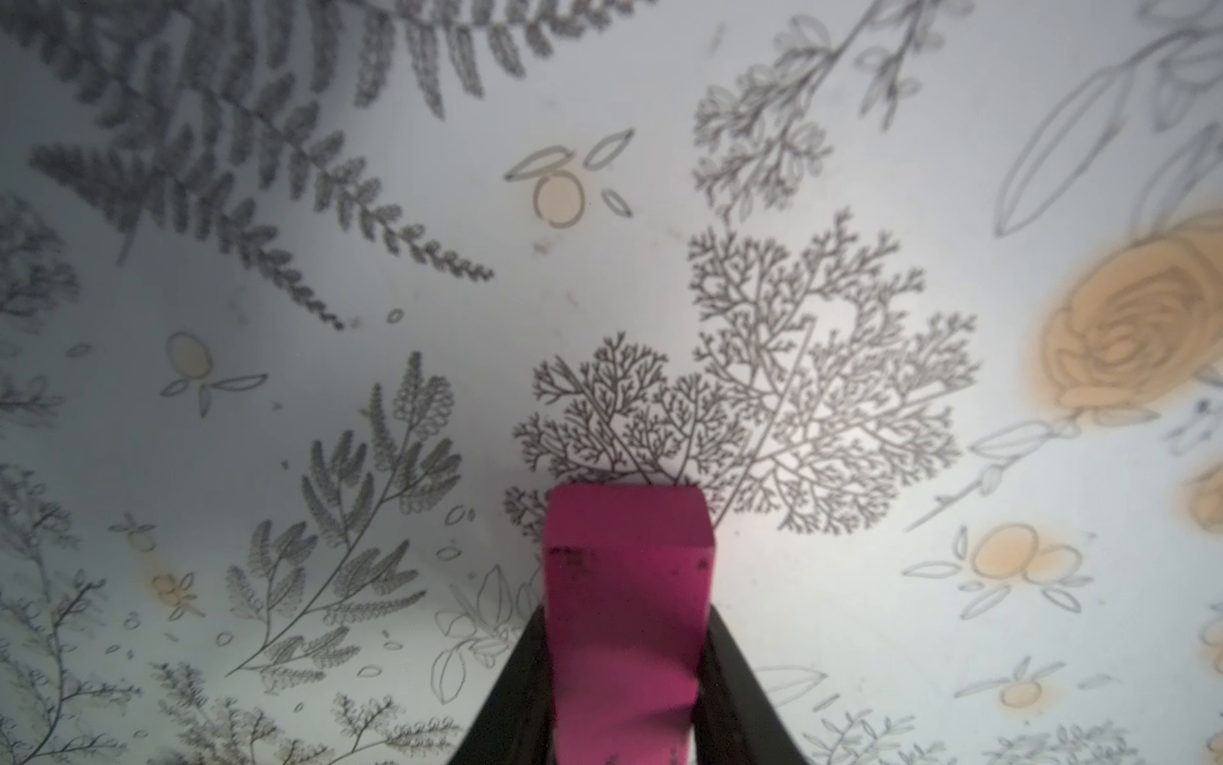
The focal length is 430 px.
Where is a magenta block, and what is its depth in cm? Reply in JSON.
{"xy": [628, 550], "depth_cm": 7.2}
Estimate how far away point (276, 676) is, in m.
0.112
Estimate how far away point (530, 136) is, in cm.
6.0
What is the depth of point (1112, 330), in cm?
6.5
